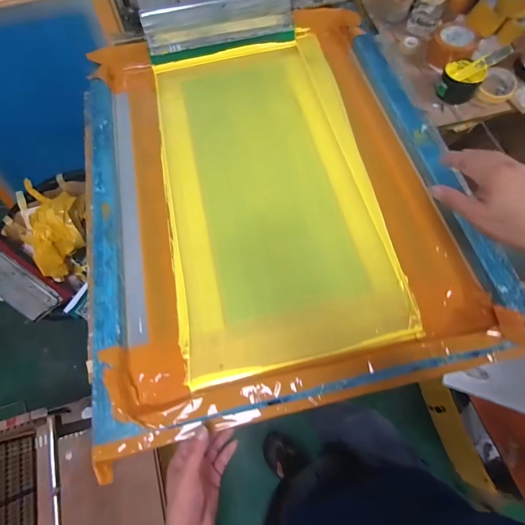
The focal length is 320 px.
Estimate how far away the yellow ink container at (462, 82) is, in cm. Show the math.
Endpoints: (439, 79), (484, 79)
Real span ≈ 11.1 cm
Apparent span = 484 − 439 = 45 px
Distance = focal length × real span / apparent span = 320 × 11.1 / 45 = 78.9 cm
